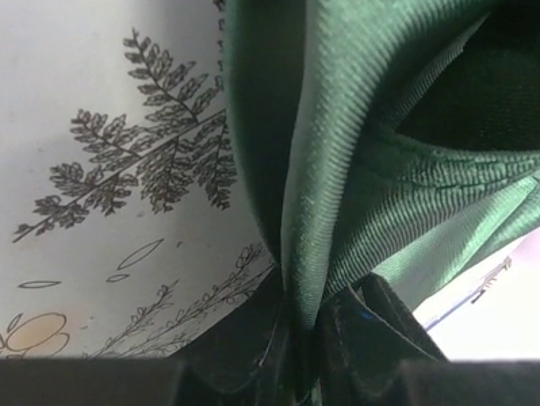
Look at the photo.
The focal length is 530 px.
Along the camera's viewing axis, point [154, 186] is 8.7 cm out.
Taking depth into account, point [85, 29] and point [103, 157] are 2.1 cm apart.
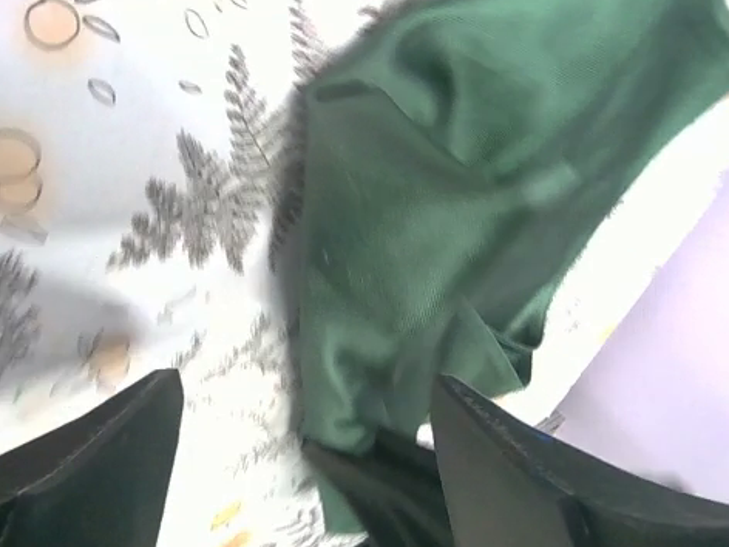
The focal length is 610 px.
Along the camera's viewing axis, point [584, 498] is 7.5 cm out.
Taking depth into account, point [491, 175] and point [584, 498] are 14.3 cm apart.
